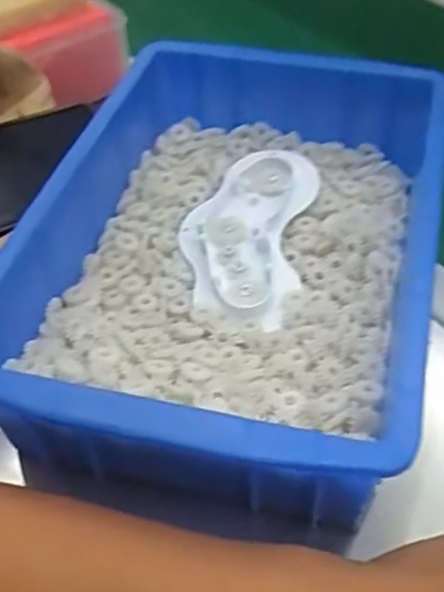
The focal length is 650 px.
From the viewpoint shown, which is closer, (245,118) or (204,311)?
(204,311)

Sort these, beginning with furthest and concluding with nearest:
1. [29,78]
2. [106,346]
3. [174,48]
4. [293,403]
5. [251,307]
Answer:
[29,78] → [174,48] → [251,307] → [106,346] → [293,403]

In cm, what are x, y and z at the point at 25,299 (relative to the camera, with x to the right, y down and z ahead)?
(-10.1, 0.2, 33.6)

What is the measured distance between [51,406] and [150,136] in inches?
9.91

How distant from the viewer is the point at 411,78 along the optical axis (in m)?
0.423

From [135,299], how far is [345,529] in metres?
0.173

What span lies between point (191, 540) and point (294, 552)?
4.2 centimetres

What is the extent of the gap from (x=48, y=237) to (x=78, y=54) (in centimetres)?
25.4

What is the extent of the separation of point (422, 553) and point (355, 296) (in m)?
0.146

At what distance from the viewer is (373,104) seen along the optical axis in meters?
0.441

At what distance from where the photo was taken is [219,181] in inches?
17.32

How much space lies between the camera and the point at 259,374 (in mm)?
328

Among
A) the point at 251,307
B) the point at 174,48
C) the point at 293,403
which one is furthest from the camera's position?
the point at 174,48

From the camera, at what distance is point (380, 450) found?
0.240 m

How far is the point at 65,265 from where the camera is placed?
368mm

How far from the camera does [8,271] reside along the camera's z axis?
32.0 centimetres

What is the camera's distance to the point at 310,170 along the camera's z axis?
0.437 m

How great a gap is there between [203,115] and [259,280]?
0.168 meters

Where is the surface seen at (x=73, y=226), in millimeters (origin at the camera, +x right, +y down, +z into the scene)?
(-85, -40, 375)

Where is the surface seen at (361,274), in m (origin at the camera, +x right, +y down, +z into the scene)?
(0.081, -0.013, 0.376)

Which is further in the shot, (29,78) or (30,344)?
(29,78)

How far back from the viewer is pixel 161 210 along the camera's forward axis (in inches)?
16.69

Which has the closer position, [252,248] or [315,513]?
[315,513]
